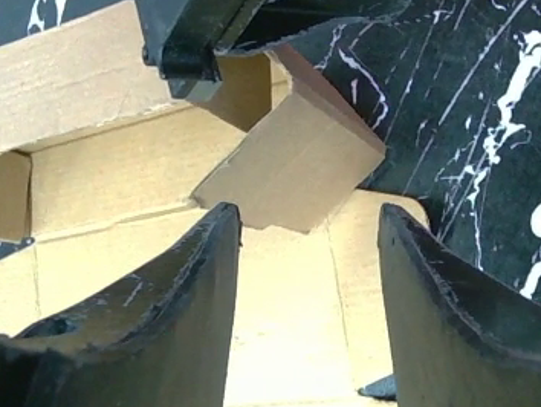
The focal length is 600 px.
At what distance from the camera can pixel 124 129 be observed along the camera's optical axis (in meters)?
0.31

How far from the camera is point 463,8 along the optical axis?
0.24 m

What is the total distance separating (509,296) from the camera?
0.290ft

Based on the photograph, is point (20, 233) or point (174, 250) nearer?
point (174, 250)

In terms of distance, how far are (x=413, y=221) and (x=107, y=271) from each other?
21.7 cm

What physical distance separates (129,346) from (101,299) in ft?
0.08

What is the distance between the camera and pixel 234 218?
139mm

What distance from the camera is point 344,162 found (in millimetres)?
228

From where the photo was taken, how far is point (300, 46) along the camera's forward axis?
0.27 m

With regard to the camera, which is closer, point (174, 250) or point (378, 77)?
point (174, 250)

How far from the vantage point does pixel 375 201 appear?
0.25 metres

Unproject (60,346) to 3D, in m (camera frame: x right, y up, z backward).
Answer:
(-0.022, -0.015, -0.067)

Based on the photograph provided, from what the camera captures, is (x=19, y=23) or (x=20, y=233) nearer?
(x=20, y=233)

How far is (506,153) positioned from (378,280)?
0.243 ft

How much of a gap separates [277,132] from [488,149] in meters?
0.10

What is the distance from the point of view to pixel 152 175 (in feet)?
1.00

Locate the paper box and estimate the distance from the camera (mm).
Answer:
[115, 176], 313 mm

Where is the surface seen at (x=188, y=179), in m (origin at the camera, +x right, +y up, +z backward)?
(-0.039, 0.012, -0.294)
